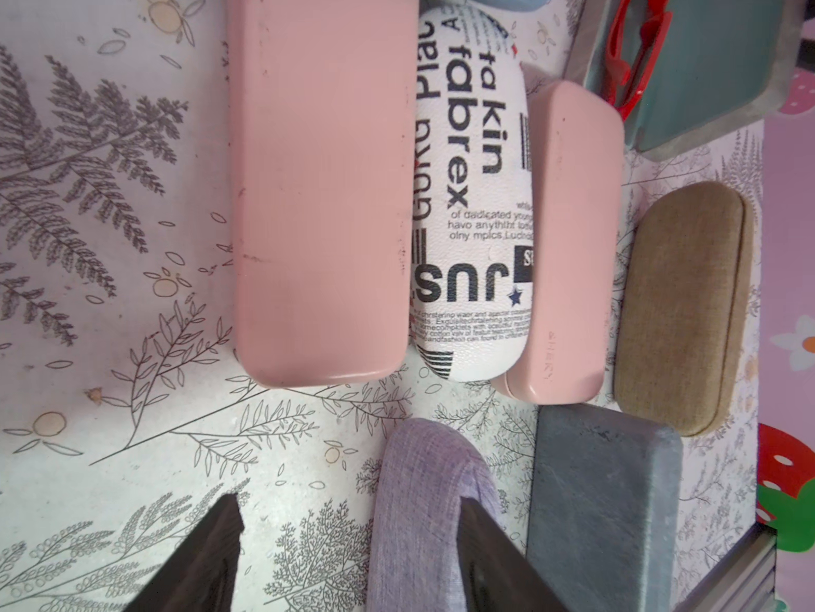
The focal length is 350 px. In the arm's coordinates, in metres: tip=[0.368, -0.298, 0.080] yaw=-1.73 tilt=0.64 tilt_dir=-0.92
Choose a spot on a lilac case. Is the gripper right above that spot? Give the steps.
Lilac case: pixel (416, 502)
Where the gripper would land: (289, 429)
Error right in the picture ≈ 0.041 m
Error up in the picture ≈ -0.023 m
Picture right, in the arm's axes = (cos(yaw), sin(yaw)) = (cos(-1.73), sin(-1.73)) = (-0.159, -0.987)
Picture up, in the arm's axes = (-sin(yaw), cos(yaw)) = (0.987, -0.159)
Move = error right * picture right + error up * picture up = 0.041 * (-0.159, -0.987) + (-0.023) * (0.987, -0.159) = (-0.029, -0.037) m
Target = tip + move = (0.368, -0.298) + (-0.029, -0.037) = (0.339, -0.335) m
Distance to move = sqrt((-0.029)^2 + (-0.037)^2) = 0.047 m
Lined up (within 0.02 m)? 0.047 >= 0.02, so no
